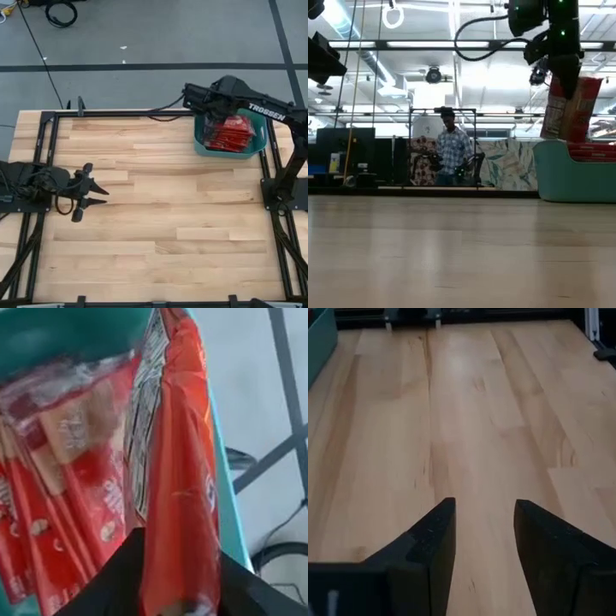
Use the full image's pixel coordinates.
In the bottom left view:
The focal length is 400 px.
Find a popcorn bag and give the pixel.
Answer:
(171,461)

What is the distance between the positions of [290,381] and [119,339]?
58.99 inches

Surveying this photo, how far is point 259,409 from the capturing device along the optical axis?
156.0cm

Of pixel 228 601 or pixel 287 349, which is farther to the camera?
pixel 287 349

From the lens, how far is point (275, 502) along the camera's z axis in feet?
5.708

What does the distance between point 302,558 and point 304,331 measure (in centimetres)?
101.3

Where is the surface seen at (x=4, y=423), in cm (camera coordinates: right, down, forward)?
(-8.9, -2.3, 23.3)

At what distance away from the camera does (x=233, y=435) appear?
59.50 inches

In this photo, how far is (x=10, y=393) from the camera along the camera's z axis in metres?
0.243

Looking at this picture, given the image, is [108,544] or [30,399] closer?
[30,399]

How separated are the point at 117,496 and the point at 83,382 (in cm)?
7.5

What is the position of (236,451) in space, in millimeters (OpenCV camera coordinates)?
(84, -11, 419)

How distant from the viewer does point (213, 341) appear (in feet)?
4.481

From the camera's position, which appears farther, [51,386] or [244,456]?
[244,456]

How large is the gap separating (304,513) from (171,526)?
195.4cm

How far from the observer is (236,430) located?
1.514 meters

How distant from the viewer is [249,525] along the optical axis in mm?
1685

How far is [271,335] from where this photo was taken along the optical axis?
1514 millimetres
